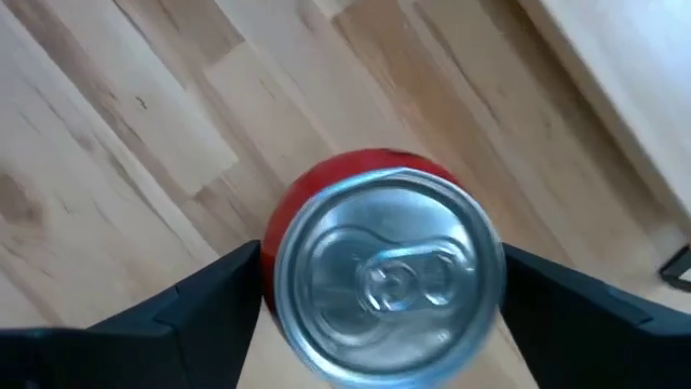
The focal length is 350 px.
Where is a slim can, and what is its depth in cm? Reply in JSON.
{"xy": [384, 266], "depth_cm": 8.6}
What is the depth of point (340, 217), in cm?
8.4
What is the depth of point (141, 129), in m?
0.193
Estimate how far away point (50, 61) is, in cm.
18.8
